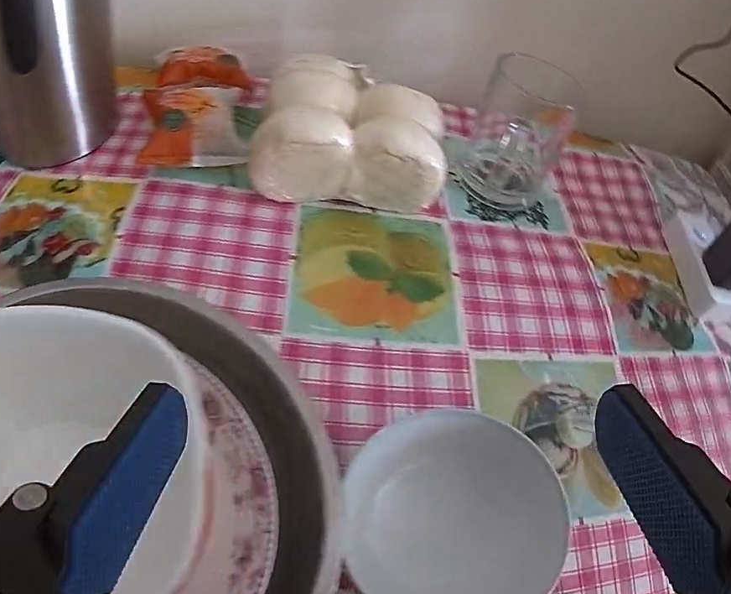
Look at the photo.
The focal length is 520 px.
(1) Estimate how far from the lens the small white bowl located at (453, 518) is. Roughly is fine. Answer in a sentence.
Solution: From the lens, the small white bowl located at (453, 518) is about 10 inches away.
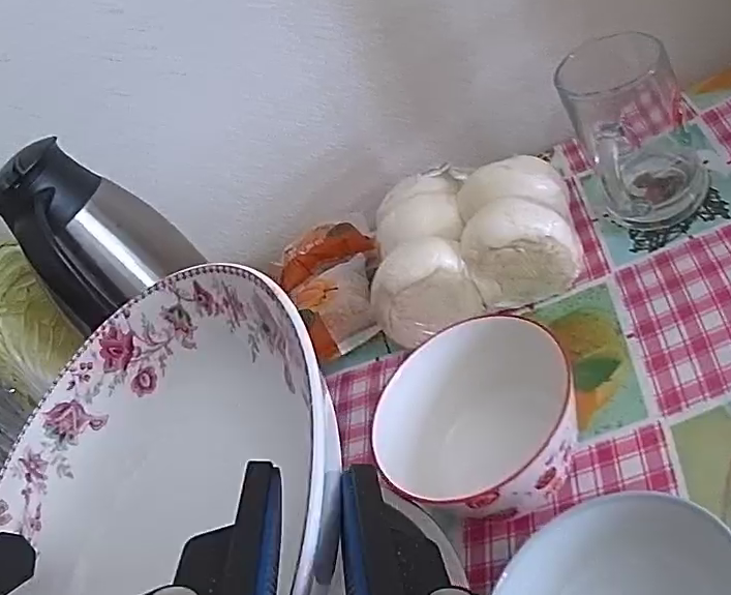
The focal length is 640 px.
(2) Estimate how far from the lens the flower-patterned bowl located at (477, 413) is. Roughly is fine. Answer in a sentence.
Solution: From the lens, the flower-patterned bowl located at (477, 413) is about 15 inches away.
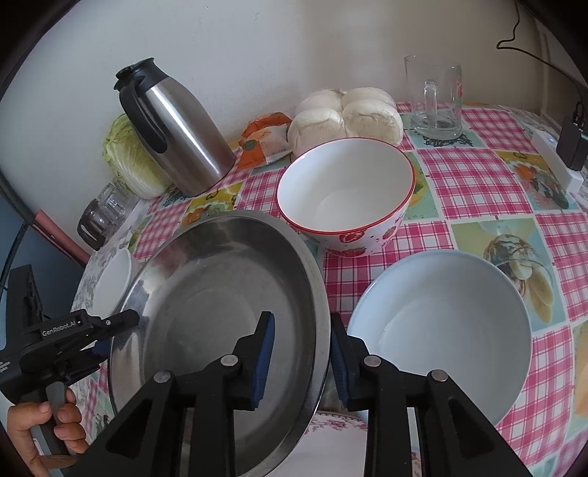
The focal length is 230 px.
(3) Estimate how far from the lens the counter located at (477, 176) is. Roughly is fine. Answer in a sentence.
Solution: From the lens, the counter located at (477, 176) is about 7 inches away.
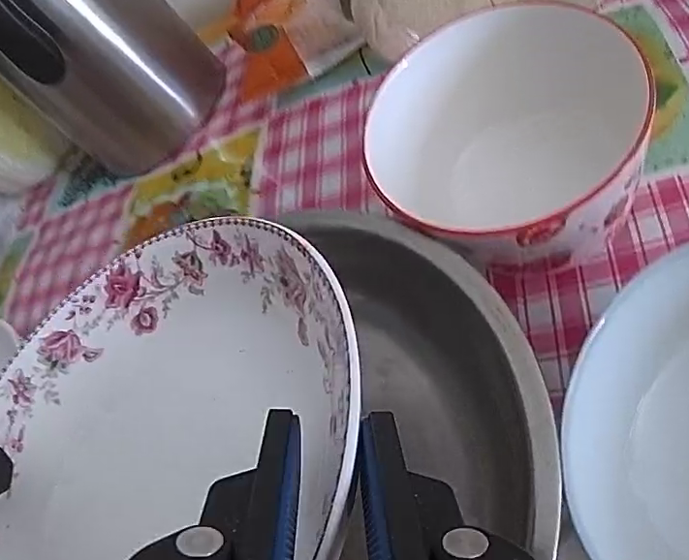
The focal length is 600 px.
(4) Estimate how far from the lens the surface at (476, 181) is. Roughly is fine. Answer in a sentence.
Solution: From the lens, the surface at (476, 181) is about 10 inches away.
